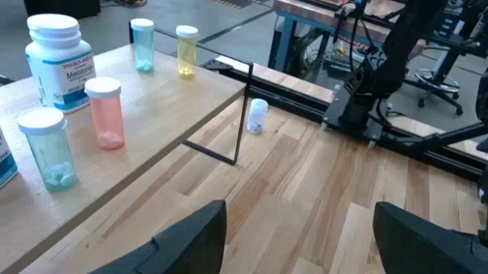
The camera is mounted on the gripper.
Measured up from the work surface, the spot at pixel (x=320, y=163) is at 0.000 m.
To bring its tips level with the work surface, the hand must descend 0.268 m.
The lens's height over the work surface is 0.349 m.
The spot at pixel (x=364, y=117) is 0.044 m above the work surface.
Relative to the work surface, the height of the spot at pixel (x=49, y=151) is 0.187 m.
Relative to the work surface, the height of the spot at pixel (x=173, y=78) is 0.148 m.
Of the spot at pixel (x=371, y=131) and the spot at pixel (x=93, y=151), the spot at pixel (x=371, y=131) is lower.
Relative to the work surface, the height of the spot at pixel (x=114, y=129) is 0.168 m.
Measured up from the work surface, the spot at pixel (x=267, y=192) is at 0.000 m.
